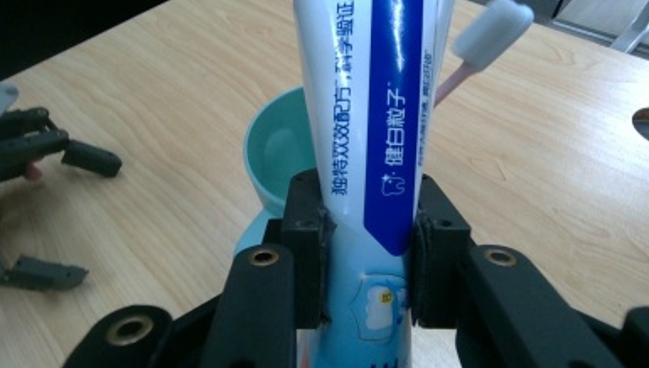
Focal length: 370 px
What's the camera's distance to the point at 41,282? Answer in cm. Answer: 23.0 centimetres
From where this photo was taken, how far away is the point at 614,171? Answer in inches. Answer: 10.9 inches
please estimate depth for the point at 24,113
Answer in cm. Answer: 26.7 centimetres
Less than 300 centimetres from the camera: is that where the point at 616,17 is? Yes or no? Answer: yes
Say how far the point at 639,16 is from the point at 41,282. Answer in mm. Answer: 1727 millimetres
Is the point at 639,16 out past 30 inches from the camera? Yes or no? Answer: yes
